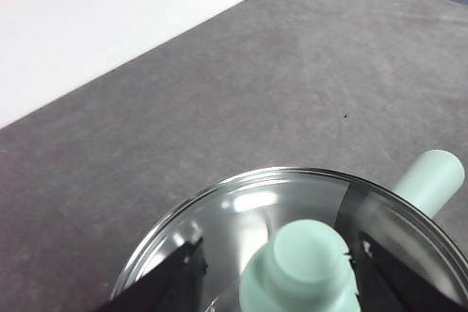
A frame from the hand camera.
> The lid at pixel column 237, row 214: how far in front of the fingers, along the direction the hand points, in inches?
Roughly 3.9 inches
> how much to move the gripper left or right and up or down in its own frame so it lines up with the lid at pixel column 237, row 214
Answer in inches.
Left 0.9 inches, then down 1.8 inches
